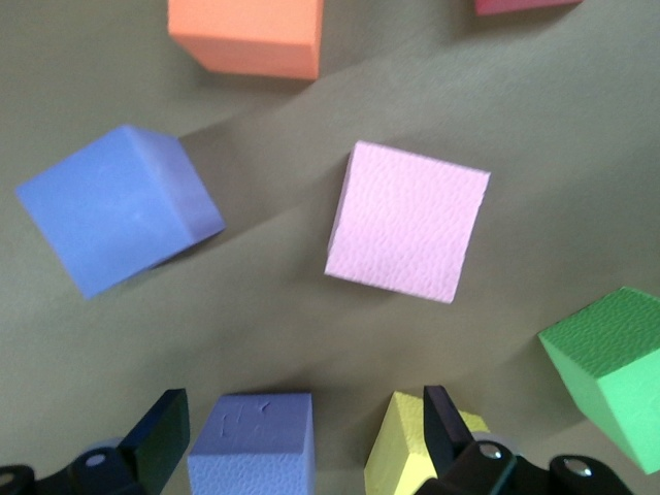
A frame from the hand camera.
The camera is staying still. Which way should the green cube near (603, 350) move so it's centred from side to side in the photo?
Left
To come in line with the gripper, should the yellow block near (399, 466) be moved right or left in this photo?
Left
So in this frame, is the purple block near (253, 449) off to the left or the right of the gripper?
Left
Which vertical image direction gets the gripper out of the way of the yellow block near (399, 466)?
Up
